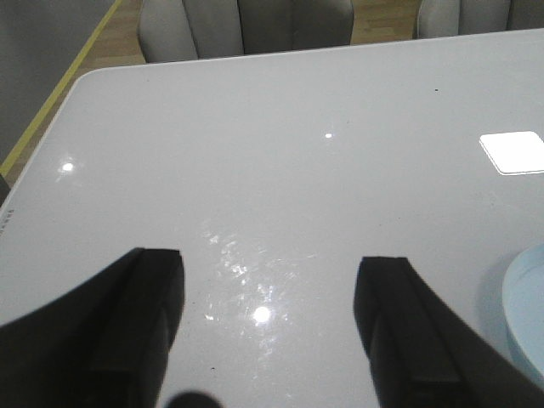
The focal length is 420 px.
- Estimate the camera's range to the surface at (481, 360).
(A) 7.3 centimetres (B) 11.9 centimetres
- (A) 7.3 centimetres
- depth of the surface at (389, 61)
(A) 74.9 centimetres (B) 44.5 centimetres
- (A) 74.9 centimetres
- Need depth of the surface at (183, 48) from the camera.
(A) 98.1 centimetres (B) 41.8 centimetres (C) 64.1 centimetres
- (A) 98.1 centimetres
